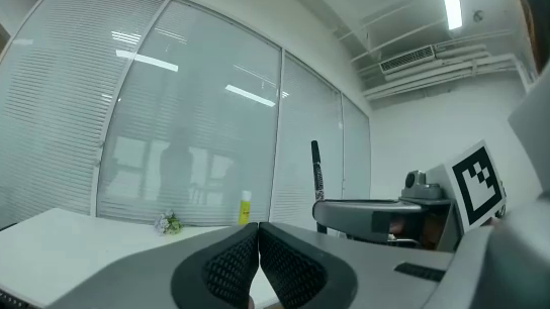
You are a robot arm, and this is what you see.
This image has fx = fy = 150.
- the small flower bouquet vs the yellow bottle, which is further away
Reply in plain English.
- That's the yellow bottle.
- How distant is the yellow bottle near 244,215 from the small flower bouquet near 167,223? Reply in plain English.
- Close to 41.3 cm.
